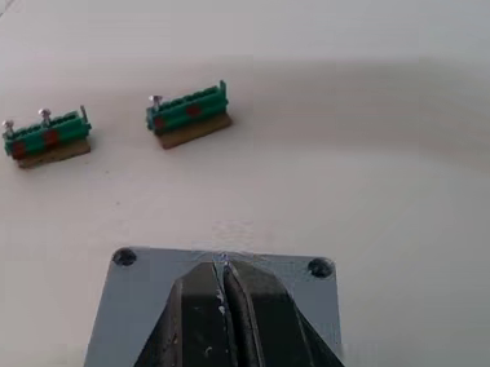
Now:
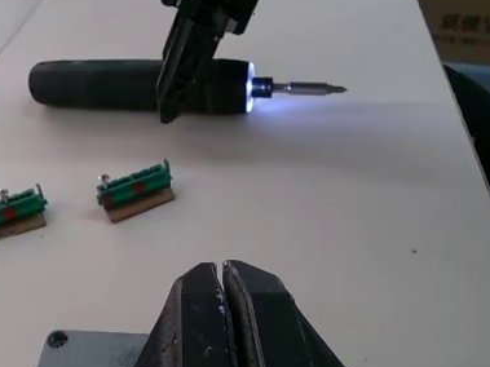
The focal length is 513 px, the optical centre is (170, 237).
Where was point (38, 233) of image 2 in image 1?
[82, 159]
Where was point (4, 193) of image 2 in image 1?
[46, 114]
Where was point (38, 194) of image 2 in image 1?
[82, 117]
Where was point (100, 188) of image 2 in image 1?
[151, 110]
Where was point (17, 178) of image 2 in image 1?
[56, 103]
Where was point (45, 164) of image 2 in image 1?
[87, 89]
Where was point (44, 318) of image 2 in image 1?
[94, 248]
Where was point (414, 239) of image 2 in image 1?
out of view
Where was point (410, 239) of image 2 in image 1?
out of view
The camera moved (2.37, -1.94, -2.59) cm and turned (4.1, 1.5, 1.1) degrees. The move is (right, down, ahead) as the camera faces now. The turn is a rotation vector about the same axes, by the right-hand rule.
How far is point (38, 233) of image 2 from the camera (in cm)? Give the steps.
Same point in image 1: (82, 159)
Lens distortion: small
With the camera's turn undone = (82, 159) rotated by (-4.1, -1.5, -1.1) degrees = (68, 198)
Parallax in y = 198 - 233 = -35 px
Pixels from centre = 198 - 237 = -39 px
Depth = (focal length * move down - pixels from centre * move ahead) / parallax = (513 * (-1.94) - (-39) * (-2.59)) / (-35) = (-995.22 - 101.01) / (-35) = -1096.23 / (-35) = 31.3 cm
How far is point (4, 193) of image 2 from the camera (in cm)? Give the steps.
Same point in image 1: (46, 114)
Lens distortion: small
With the camera's turn undone = (46, 114) rotated by (-4.1, -1.5, -1.1) degrees = (32, 154)
Parallax in y = 154 - 193 = -39 px
Pixels from centre = 154 - 237 = -83 px
Depth = (focal length * move down - pixels from centre * move ahead) / parallax = (513 * (-1.94) - (-83) * (-2.59)) / (-39) = (-995.22 - 214.97) / (-39) = -1210.19 / (-39) = 31.0 cm
